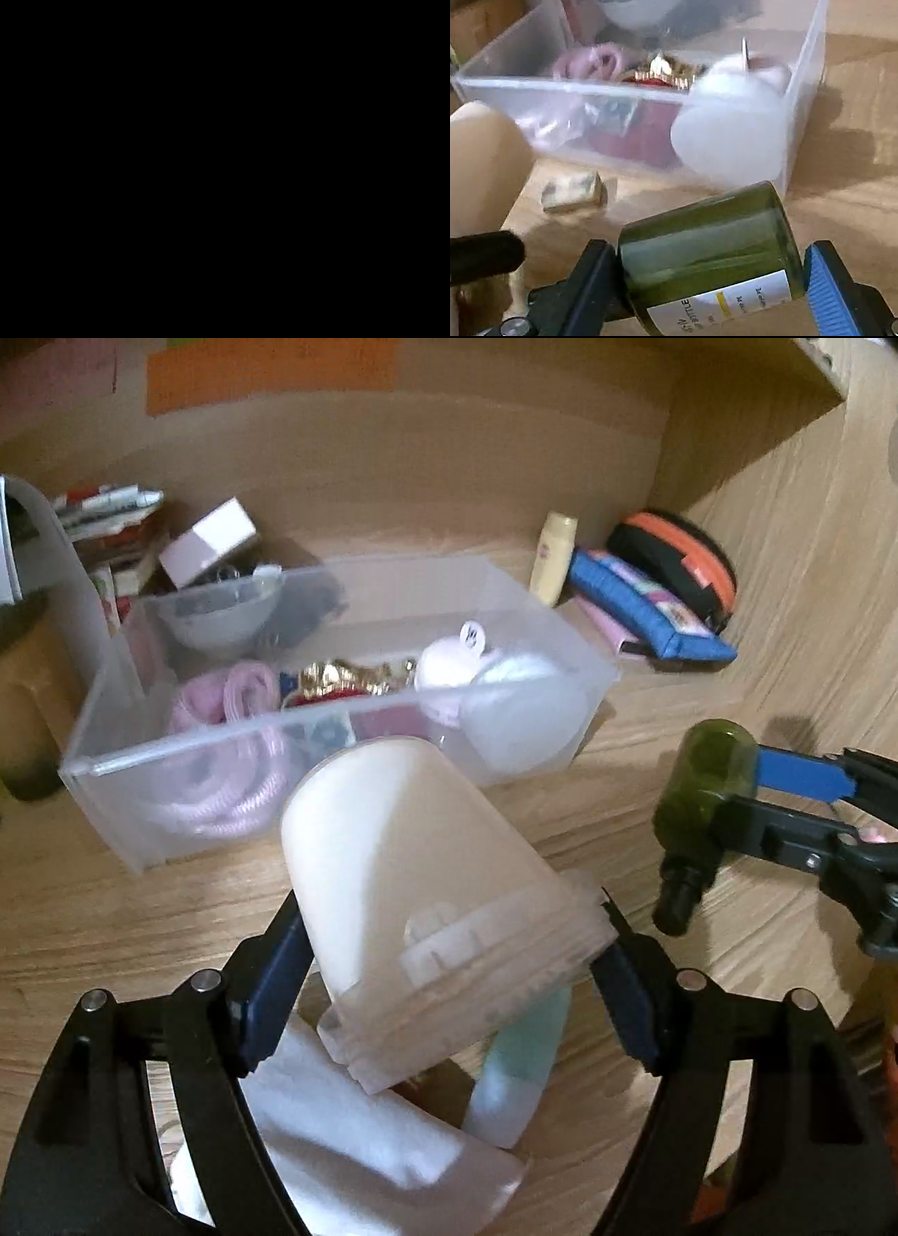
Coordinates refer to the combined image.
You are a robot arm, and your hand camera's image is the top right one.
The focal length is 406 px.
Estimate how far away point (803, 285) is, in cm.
11.3
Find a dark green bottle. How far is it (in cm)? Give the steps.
Position in the image: (713, 259)
Edge pixels: (623, 290), (793, 235)
Size in the image = √((793 - 623)² + (290 - 235)²) = 179 px
Physical size ≈ 5.1 cm
Distance from the camera = focal length · physical size / size in the image = 406 · 5.1 / 179 = 11.6 cm
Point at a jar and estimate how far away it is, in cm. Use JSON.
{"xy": [458, 167], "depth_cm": 14.9}
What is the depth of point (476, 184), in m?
0.151
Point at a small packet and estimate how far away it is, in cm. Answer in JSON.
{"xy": [574, 191], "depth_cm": 24.9}
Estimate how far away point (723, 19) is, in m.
0.330
